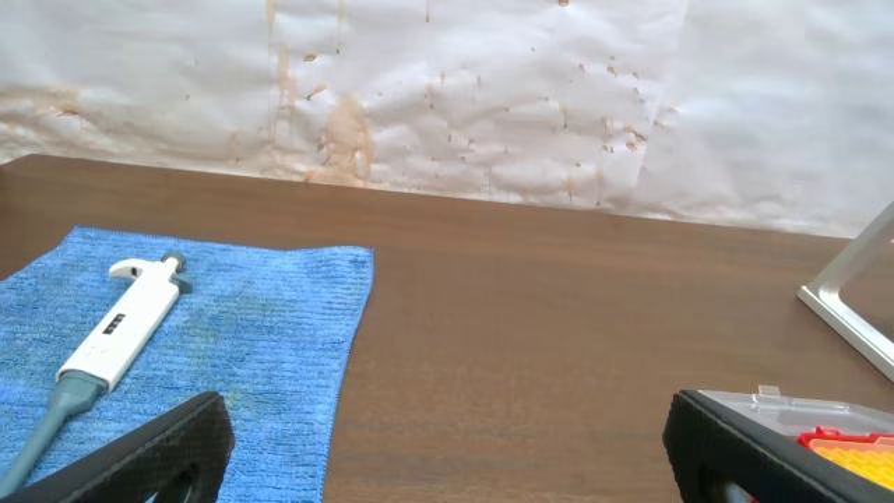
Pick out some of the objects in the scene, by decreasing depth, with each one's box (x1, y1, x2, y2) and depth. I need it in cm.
1. silver metal stand: [798, 203, 894, 381], 46.0 cm
2. blue cloth towel: [0, 228, 373, 502], 35.2 cm
3. clear plastic box: [700, 386, 894, 439], 32.6 cm
4. white and gray pipette: [0, 253, 191, 497], 28.4 cm

